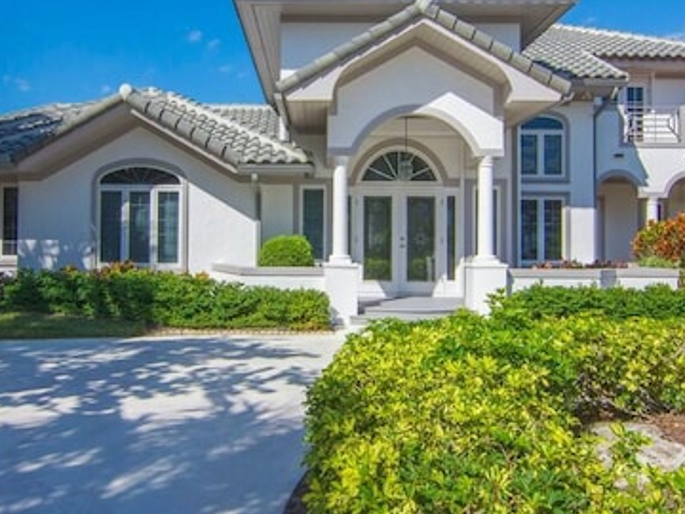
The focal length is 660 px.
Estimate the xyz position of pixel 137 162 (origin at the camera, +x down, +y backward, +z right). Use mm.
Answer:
(-2413, -16350, -5225)

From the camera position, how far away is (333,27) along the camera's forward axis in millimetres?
16918

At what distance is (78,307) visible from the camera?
14.3 m

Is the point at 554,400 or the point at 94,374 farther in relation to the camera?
the point at 94,374

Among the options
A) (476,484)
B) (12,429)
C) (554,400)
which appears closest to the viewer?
(476,484)

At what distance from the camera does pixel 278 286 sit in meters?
14.2

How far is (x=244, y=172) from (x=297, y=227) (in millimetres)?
2076

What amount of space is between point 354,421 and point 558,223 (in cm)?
1759

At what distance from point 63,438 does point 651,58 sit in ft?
71.8

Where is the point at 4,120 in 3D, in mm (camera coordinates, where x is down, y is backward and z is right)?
(-4244, -19673, -10524)

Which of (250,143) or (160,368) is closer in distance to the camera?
(160,368)

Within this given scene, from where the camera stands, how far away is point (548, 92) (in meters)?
14.0

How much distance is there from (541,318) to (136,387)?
5.21 metres

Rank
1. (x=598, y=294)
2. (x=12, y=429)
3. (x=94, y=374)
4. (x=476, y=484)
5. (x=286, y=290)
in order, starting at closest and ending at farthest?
(x=476, y=484) → (x=12, y=429) → (x=94, y=374) → (x=598, y=294) → (x=286, y=290)

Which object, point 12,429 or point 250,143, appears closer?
point 12,429

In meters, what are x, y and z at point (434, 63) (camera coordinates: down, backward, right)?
(-4.25, -14.30, 2.01)

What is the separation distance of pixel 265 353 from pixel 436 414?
742 centimetres

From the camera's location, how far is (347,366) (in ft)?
17.1

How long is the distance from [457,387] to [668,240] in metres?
13.0

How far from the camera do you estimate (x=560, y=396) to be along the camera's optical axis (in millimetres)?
5592

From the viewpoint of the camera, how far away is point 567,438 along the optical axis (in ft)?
11.3

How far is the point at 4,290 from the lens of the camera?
14707 mm

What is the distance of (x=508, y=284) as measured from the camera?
14.5 metres
